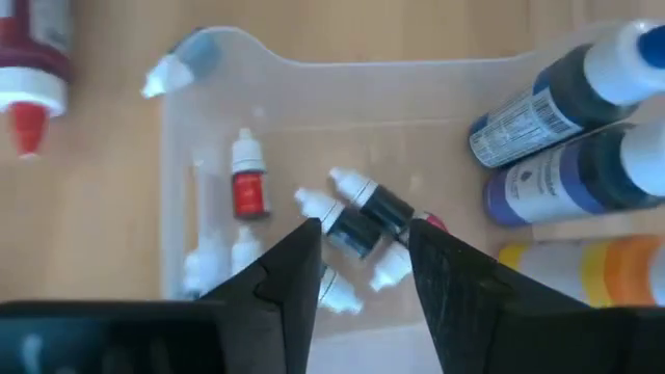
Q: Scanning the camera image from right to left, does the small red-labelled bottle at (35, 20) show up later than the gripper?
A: Yes.
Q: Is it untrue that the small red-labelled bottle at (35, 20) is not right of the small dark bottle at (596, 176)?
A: No.
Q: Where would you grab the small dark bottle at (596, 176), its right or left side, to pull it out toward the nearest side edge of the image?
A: Right.
